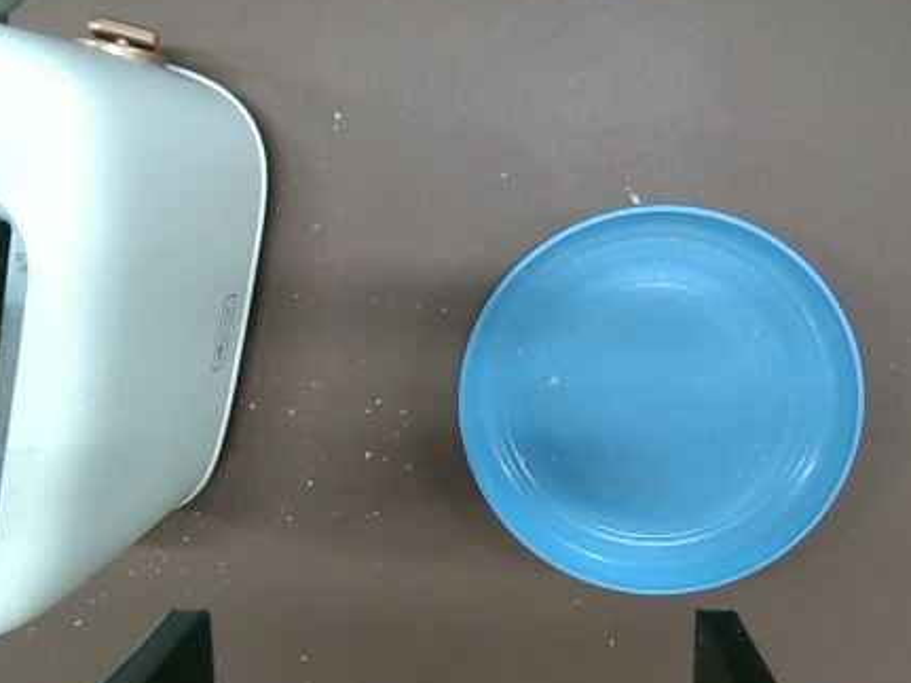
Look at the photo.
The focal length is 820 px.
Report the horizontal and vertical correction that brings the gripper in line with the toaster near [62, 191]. Left 0.135 meters and up 0.095 meters
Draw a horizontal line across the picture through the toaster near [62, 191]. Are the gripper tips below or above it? Below
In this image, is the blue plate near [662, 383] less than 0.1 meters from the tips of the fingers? Nope
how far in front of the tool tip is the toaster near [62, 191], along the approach 0.110 meters
